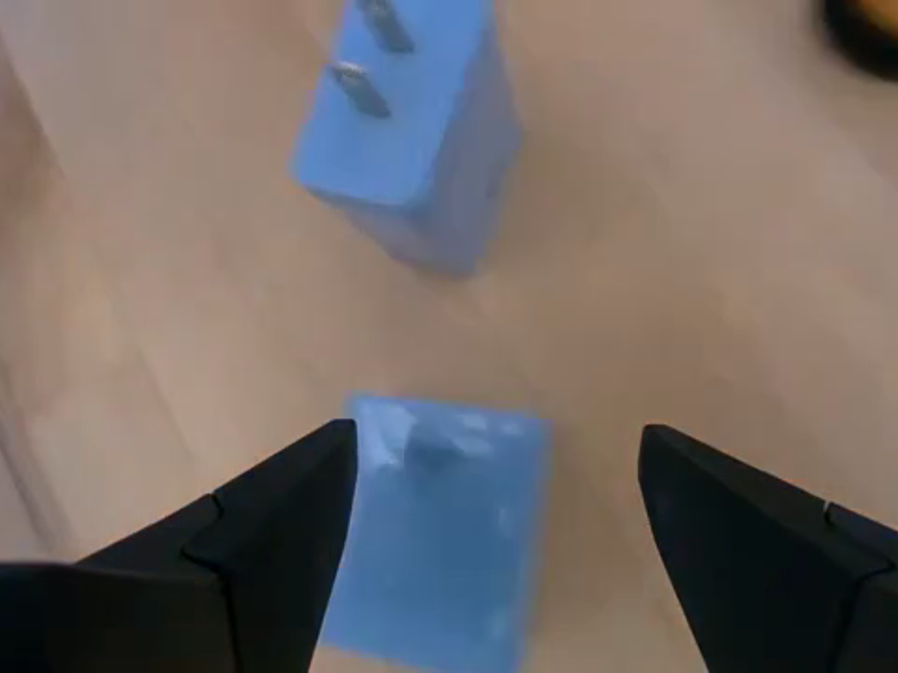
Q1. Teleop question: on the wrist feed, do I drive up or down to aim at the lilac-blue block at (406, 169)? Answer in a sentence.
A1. In the wrist camera frame, the gripper points at the lilac-blue block at (406, 169) by going up.

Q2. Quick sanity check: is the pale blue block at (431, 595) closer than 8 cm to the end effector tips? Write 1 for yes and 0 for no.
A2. 1

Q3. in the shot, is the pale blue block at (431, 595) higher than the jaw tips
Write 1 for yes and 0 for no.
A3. 0.

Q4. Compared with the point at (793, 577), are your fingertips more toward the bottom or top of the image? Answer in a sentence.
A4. The fingertips are closer to the top edge than the point at (793, 577).

